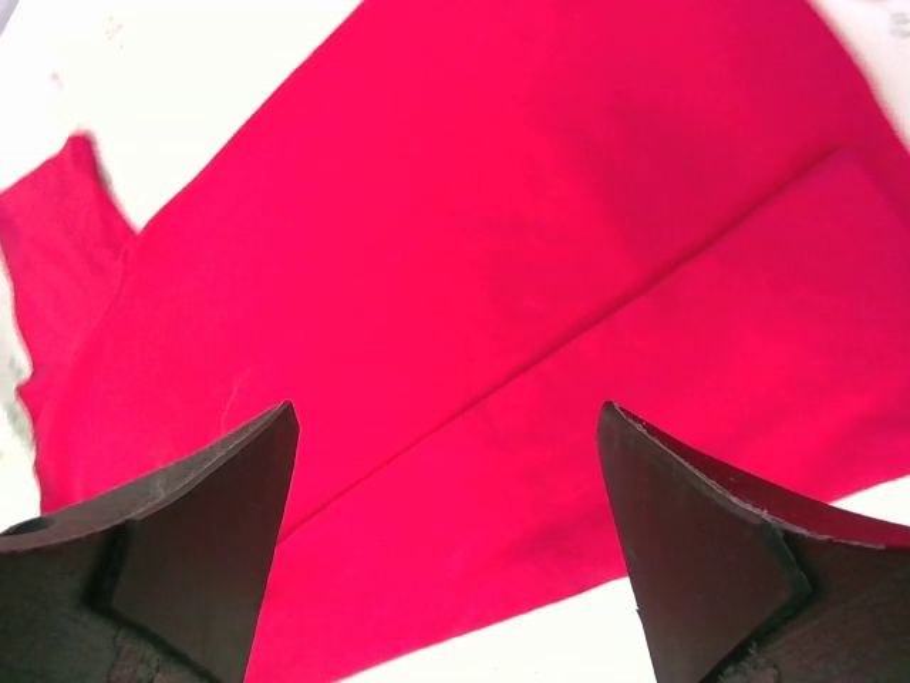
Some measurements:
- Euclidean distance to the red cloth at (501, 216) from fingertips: 170 mm.
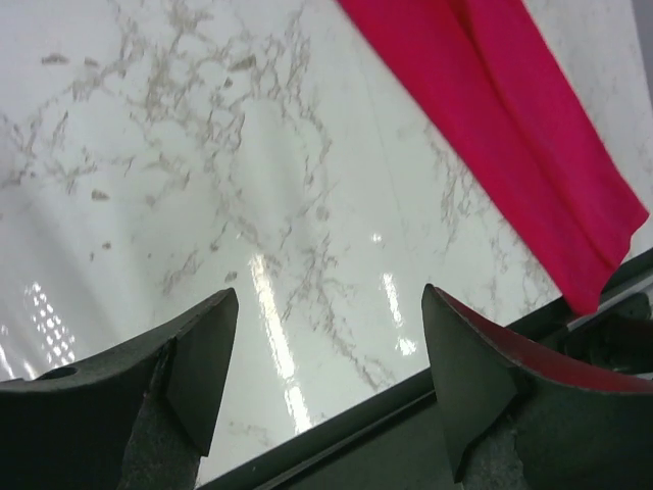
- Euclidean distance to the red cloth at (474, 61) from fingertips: 388 mm.
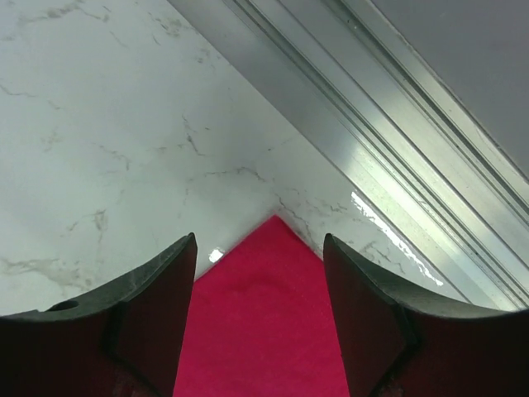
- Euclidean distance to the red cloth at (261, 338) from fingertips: 76 mm.
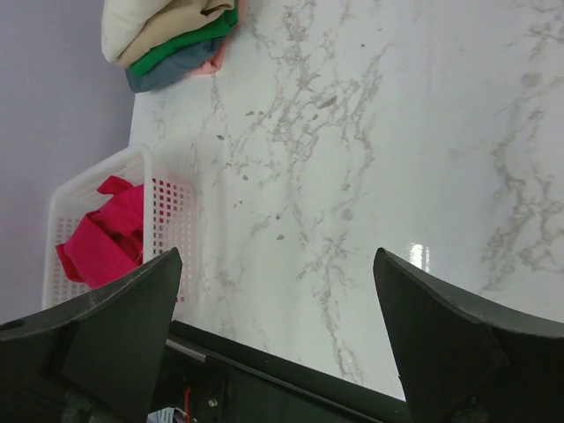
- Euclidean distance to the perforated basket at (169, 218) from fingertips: 349 mm.
